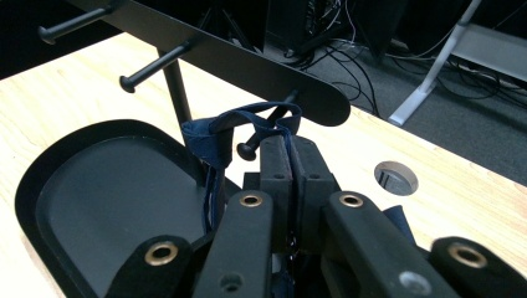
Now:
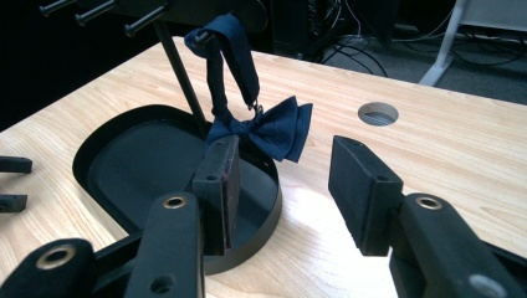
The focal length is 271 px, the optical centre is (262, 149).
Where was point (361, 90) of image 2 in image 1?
[377, 140]
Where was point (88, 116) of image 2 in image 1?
[47, 111]
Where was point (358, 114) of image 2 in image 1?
[374, 173]
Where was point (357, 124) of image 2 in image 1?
[375, 189]
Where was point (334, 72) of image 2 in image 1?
hidden
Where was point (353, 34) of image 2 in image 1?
[347, 39]
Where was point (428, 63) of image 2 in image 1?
[412, 85]
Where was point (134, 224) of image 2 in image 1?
[94, 290]
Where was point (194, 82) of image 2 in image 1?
[185, 89]
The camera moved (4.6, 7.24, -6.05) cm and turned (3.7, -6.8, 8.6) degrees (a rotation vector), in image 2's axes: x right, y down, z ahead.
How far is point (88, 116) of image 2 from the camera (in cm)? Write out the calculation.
Match in image 1: (47, 111)
Lens distortion: small
Without the rotation = (47, 111) rotated by (-3.7, 6.8, -8.6) degrees = (94, 158)
Parallax in y = 158 - 116 = 42 px
Pixels from centre = 158 - 149 = 9 px
Depth = (focal length * move down - pixels from centre * move ahead) / parallax = (271 * 7.24 - 9 * (-6.05)) / 42 = (1962.04 - (-54.45)) / 42 = 2016.49 / 42 = 48.0 cm
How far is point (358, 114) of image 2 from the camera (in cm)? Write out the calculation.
Match in image 1: (374, 173)
Lens distortion: small
Without the rotation = (374, 173) rotated by (-3.7, 6.8, -8.6) degrees = (418, 172)
Parallax in x = 418 - 358 = 60 px
Pixels from centre = 418 - 262 = 156 px
Depth = (focal length * move right - pixels from centre * move ahead) / parallax = (271 * 4.6 - 156 * (-6.05)) / 60 = (1246.6 - (-943.8)) / 60 = 2190.4 / 60 = 36.5 cm
